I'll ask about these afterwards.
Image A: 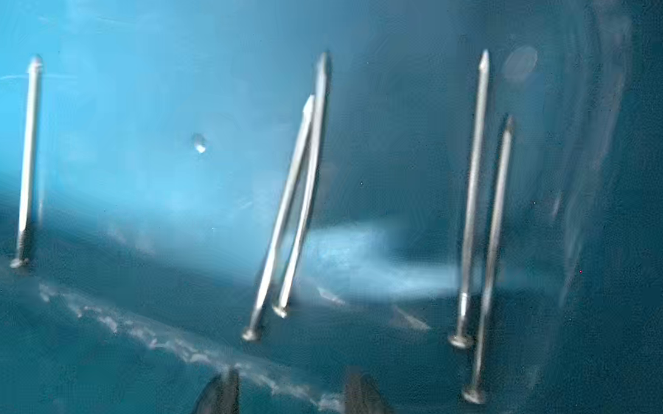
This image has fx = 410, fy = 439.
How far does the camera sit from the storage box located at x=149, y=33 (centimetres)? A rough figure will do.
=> 12 cm
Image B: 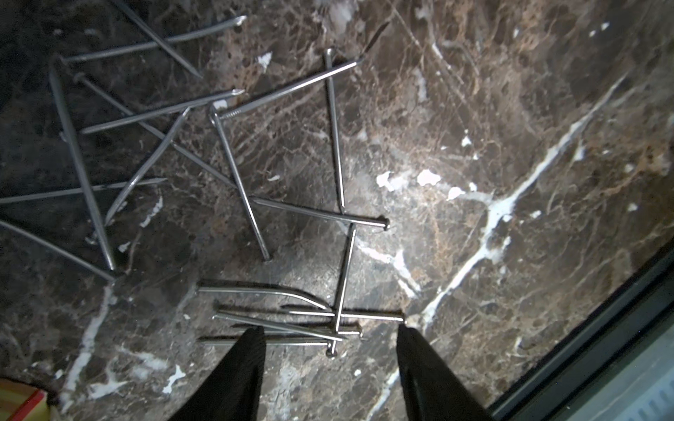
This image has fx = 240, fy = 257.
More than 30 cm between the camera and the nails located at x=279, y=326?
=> no
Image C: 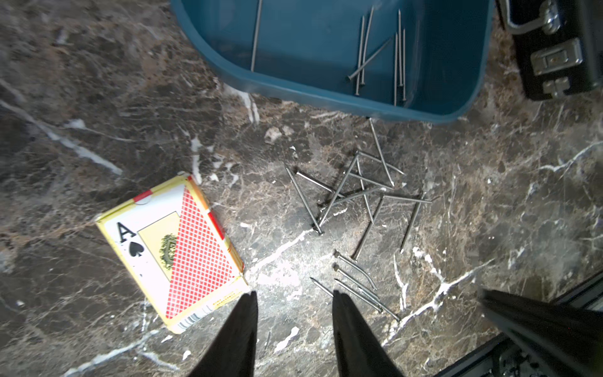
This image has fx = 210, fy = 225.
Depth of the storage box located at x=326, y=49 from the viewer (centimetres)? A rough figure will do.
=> 20 cm
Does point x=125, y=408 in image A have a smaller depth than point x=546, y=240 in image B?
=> yes
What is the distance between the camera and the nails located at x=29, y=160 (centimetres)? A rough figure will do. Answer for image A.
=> 14 cm
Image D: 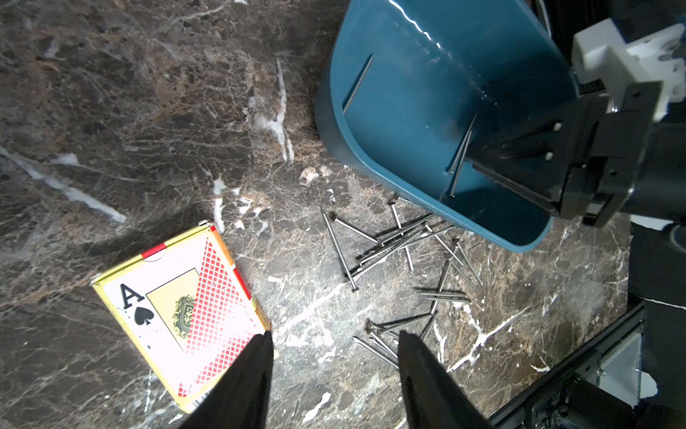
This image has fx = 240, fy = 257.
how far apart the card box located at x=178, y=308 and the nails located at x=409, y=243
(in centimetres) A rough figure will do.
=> 19 cm
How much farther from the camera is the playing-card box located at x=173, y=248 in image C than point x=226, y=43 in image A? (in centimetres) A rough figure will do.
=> 4 cm
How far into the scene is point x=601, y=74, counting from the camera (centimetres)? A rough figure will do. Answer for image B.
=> 13 cm
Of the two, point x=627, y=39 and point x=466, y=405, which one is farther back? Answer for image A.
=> point x=466, y=405
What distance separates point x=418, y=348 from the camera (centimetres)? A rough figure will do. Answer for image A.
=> 13 cm
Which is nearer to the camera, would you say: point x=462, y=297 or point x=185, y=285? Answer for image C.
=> point x=185, y=285
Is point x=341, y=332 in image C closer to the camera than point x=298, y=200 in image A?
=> yes
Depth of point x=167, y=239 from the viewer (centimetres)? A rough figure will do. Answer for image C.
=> 16 cm
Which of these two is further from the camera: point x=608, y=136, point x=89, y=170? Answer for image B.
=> point x=608, y=136
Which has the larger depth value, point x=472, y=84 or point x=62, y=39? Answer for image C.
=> point x=472, y=84
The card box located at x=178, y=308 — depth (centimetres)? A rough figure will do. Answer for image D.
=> 15 cm
